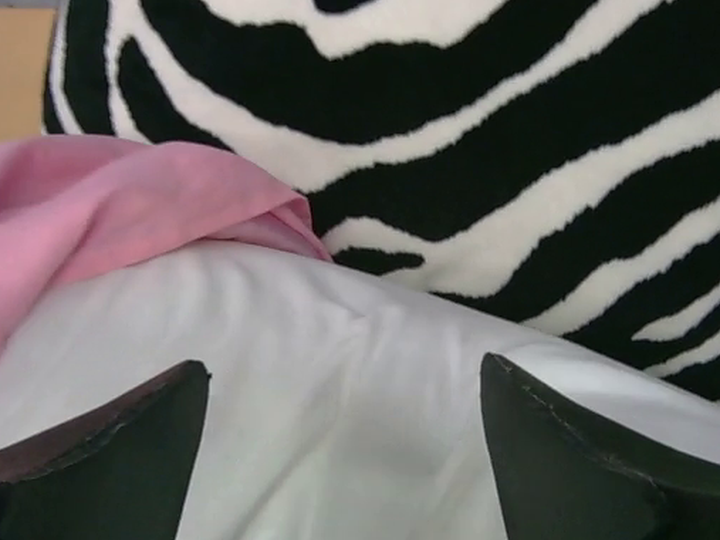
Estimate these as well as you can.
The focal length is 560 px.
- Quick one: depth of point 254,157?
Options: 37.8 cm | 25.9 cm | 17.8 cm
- 37.8 cm
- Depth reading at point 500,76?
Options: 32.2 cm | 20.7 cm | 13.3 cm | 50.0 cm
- 32.2 cm
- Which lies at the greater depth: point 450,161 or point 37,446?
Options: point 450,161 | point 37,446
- point 450,161
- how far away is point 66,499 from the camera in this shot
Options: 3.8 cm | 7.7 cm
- 7.7 cm
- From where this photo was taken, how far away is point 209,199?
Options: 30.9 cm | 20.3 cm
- 30.9 cm
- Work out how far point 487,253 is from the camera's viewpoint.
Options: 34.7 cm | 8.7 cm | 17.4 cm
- 34.7 cm
